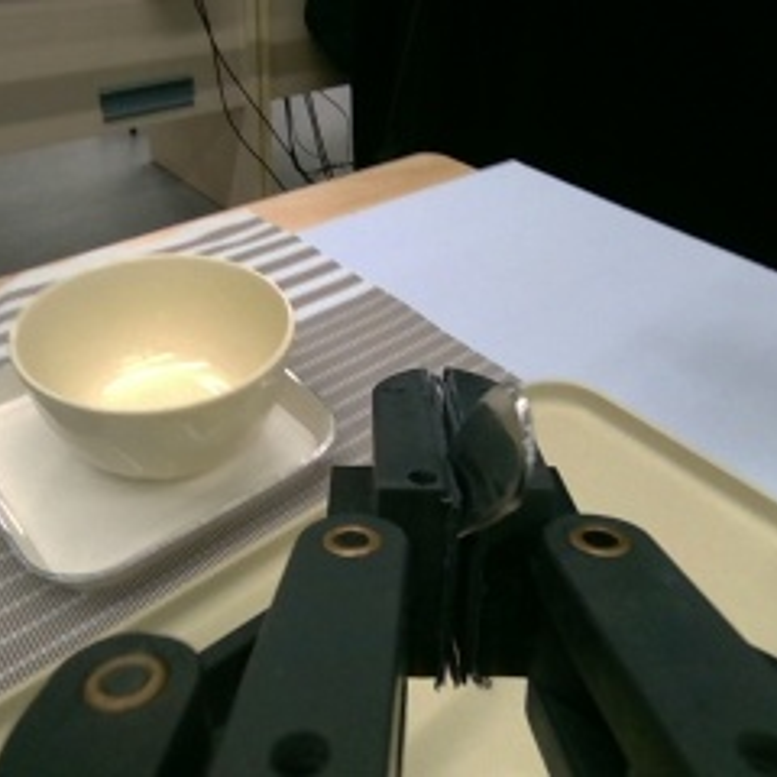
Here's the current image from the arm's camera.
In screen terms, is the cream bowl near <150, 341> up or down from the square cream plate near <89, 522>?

up

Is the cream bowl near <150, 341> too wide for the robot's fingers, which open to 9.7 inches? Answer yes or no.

no

